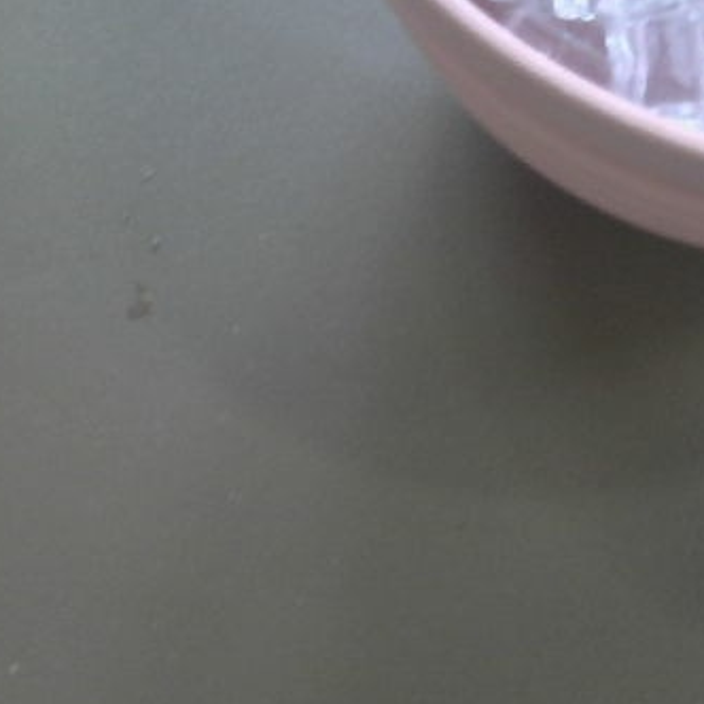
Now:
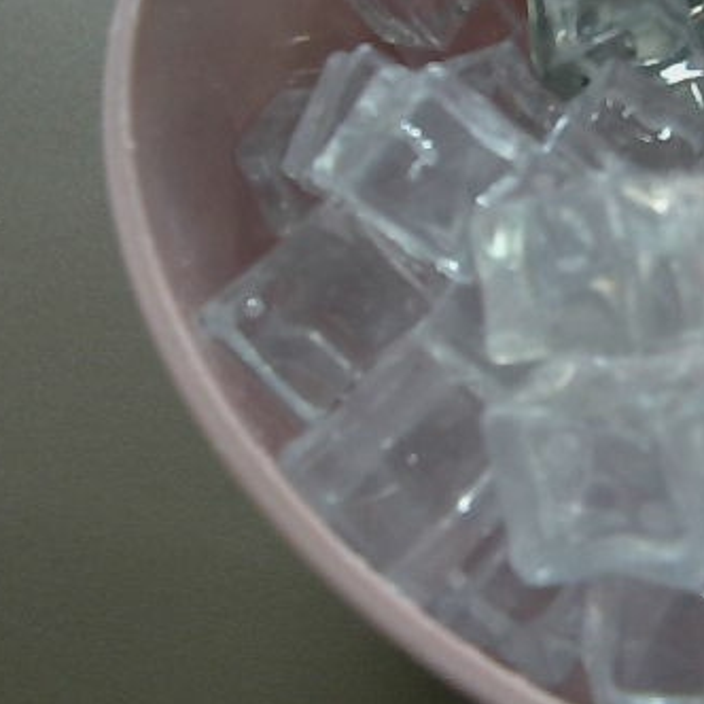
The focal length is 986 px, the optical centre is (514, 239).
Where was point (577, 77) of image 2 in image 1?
out of view
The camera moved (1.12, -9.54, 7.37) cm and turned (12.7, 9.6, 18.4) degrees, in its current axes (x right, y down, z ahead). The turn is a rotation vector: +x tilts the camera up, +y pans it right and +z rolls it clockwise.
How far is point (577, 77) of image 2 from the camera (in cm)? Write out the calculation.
In image 1: out of view, so can't triangulate
Depth: about 18.8 cm
